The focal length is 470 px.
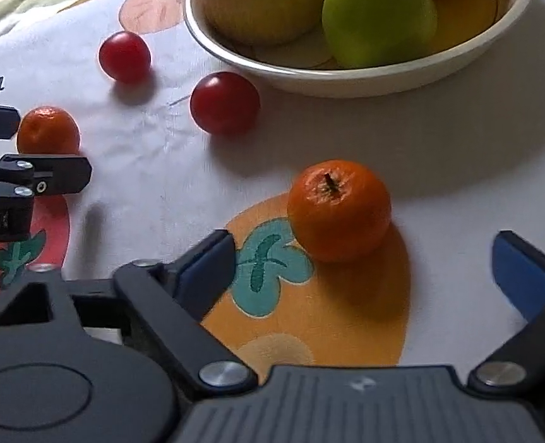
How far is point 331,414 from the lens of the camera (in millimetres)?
56

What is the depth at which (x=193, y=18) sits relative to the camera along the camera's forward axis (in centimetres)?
22.8

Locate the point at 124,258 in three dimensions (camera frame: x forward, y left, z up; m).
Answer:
(0.208, 0.068, -0.018)

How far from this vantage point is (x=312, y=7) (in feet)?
0.71

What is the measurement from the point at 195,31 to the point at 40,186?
0.11m

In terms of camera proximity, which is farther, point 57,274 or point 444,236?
point 444,236

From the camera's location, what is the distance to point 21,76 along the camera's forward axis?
31.0 centimetres

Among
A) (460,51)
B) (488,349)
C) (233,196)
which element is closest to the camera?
(488,349)

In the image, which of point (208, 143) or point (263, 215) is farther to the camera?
point (208, 143)

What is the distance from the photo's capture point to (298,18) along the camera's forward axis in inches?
8.63

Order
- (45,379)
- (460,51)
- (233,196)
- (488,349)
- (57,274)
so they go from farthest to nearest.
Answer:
(233,196)
(460,51)
(488,349)
(57,274)
(45,379)

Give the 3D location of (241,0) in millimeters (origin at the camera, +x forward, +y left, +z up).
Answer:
(210, 18, 105)

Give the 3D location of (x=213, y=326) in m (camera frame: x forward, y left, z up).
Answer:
(0.183, 0.024, -0.042)

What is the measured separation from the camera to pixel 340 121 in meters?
0.22

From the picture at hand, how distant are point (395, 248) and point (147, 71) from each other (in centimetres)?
18.0

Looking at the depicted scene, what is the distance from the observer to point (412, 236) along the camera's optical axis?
180 mm

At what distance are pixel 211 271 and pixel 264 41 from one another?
0.15 m

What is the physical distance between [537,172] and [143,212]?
7.05 inches

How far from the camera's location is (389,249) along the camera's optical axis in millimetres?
180

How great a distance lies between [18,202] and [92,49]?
189mm

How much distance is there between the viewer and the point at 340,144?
0.21 metres

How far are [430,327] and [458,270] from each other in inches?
1.00

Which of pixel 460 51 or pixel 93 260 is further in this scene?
pixel 93 260
